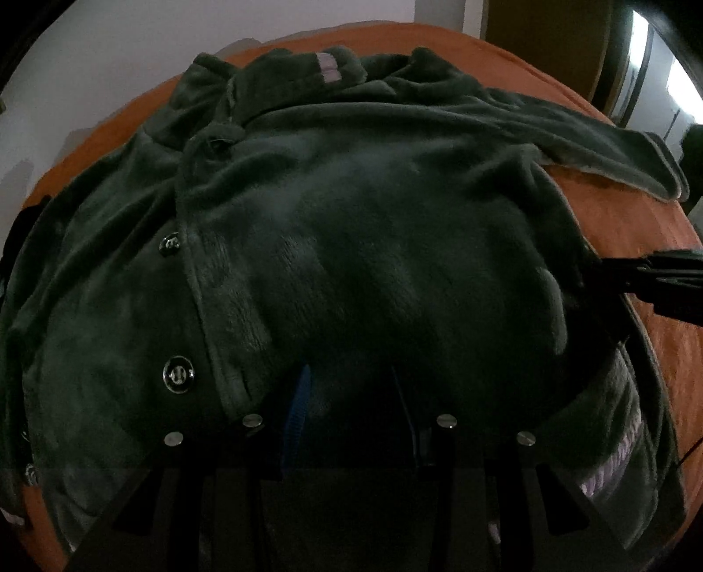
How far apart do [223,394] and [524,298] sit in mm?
163

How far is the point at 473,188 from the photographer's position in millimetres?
157

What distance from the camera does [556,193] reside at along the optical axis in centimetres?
13.5

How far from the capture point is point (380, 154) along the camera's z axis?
6.90 inches

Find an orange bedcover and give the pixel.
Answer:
(664, 359)

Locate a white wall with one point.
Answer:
(109, 65)

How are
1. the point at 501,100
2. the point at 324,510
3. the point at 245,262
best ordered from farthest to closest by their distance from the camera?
the point at 501,100, the point at 245,262, the point at 324,510

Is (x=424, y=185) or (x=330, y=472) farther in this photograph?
(x=424, y=185)

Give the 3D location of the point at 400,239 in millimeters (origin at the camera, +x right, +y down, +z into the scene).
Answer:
(27, -25, 145)

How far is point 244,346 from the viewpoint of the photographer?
0.124 meters

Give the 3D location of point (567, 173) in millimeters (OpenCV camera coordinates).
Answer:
(201, -107, 176)

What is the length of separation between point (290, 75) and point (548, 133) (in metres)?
0.242

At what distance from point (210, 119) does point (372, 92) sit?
0.168 metres

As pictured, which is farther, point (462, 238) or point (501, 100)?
point (501, 100)

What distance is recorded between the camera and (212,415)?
11.0cm

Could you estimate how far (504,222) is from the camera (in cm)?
14.3

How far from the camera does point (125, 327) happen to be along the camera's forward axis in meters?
0.130

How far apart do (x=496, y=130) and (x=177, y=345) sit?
0.266m

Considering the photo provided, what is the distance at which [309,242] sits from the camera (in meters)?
0.147
